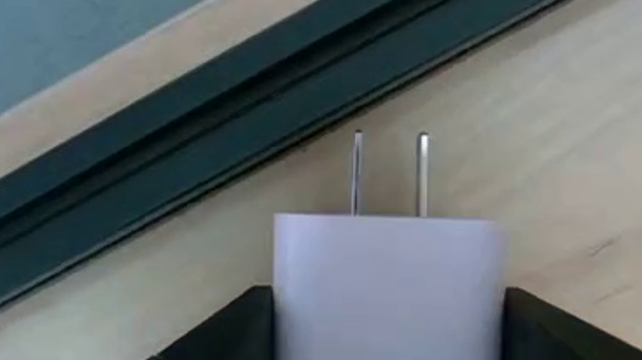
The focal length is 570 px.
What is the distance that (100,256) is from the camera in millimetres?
114

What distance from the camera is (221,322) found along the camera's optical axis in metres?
0.09

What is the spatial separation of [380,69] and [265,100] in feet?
0.07

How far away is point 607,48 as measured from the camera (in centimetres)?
11.5

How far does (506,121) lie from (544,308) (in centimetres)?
4.0

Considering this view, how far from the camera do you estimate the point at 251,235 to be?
114 millimetres

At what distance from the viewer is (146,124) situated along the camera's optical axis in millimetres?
105

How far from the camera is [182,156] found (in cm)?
10.6

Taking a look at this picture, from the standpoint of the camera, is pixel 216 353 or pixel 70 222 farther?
pixel 70 222

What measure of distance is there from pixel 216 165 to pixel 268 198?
0.54 inches

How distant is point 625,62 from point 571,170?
0.02m

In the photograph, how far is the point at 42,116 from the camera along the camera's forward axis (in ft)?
0.38

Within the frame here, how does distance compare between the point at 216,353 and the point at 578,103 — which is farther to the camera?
the point at 578,103

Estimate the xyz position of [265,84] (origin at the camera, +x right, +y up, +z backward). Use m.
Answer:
(-0.011, 0.018, -0.107)

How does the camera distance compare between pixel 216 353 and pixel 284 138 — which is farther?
pixel 284 138

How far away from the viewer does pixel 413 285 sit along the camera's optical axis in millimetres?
92

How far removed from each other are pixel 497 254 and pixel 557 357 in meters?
0.02

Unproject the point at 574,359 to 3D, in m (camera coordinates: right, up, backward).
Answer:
(0.034, -0.024, -0.075)

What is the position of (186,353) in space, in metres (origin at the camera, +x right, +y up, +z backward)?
(-0.018, -0.023, -0.074)

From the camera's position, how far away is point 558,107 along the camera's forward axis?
115mm
